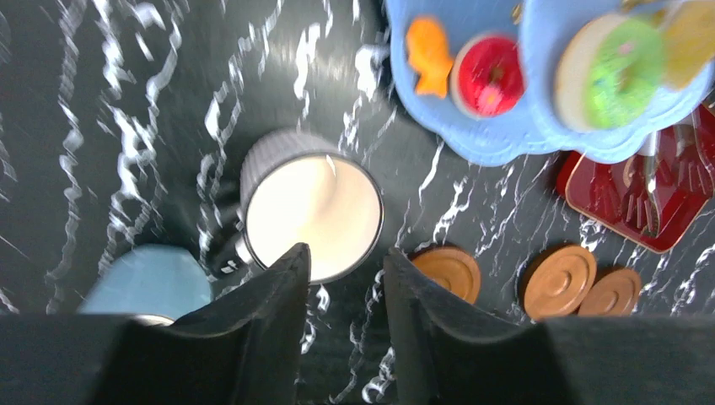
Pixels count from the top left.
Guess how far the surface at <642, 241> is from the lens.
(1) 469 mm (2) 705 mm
1

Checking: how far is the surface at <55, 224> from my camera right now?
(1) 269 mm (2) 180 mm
1

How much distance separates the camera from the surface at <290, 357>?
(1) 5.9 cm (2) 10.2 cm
2

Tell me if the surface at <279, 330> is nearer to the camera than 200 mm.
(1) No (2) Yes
2

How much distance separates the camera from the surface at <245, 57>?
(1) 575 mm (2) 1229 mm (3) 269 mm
3

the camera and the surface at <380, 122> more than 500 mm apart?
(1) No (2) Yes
1

